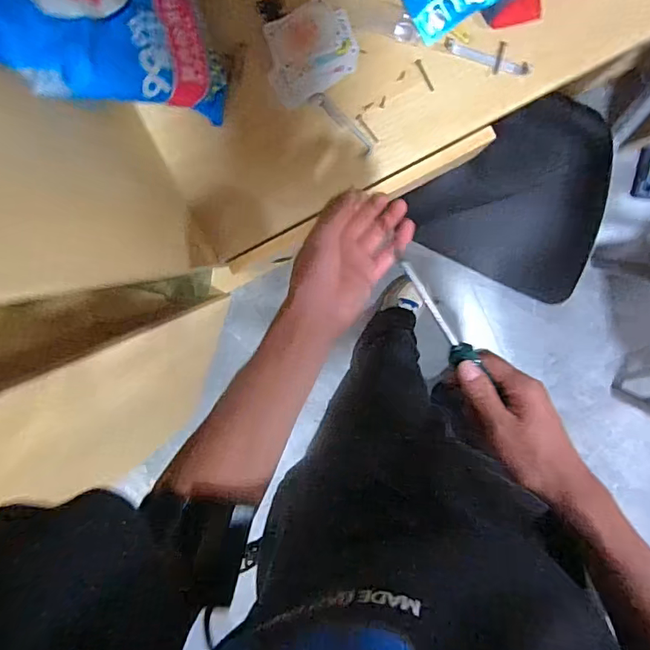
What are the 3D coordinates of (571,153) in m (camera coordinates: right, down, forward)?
(0.642, -0.447, 1.170)

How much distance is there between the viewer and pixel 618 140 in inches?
41.75

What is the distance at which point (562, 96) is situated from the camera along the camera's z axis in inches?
44.98

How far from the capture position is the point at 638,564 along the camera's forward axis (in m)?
0.330

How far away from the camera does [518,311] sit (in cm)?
128.1

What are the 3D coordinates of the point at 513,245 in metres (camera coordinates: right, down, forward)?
(0.556, -0.236, 1.348)

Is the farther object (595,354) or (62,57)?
(595,354)

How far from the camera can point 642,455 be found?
49.75 inches

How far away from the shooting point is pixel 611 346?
1244 mm

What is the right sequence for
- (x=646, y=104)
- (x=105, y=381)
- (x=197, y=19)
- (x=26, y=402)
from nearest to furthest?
(x=197, y=19)
(x=26, y=402)
(x=105, y=381)
(x=646, y=104)

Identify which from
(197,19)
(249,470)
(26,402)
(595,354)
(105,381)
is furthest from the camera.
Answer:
(595,354)

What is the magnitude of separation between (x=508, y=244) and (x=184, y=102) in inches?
42.83

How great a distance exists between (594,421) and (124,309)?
4.293 feet

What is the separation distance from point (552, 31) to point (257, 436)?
54.9 centimetres

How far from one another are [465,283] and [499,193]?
0.307 metres

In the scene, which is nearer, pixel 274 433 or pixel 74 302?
pixel 274 433

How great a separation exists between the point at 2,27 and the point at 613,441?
4.919 ft

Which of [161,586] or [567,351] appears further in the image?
[567,351]

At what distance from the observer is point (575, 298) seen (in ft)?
4.093

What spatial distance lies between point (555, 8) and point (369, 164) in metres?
0.276

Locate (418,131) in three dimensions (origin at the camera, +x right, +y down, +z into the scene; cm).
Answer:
(11.9, -24.2, 57.4)

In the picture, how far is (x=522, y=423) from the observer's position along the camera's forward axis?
362 millimetres

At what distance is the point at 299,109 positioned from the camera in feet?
1.911
